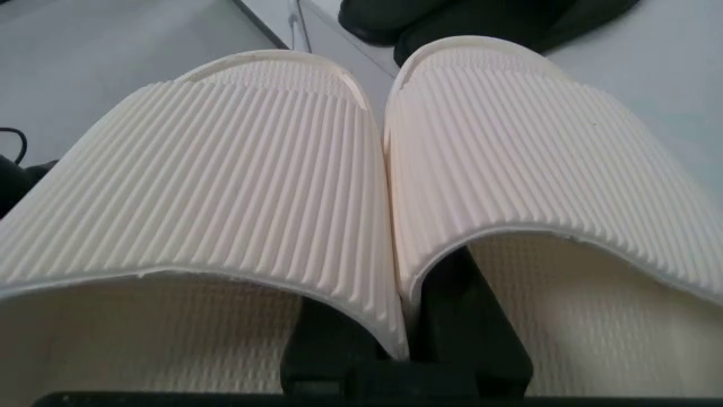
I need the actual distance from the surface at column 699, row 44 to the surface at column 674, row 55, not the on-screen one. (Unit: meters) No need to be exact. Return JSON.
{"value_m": 0.03}
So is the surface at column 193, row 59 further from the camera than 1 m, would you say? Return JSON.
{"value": true}
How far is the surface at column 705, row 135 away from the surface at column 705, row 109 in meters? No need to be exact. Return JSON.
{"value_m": 0.03}
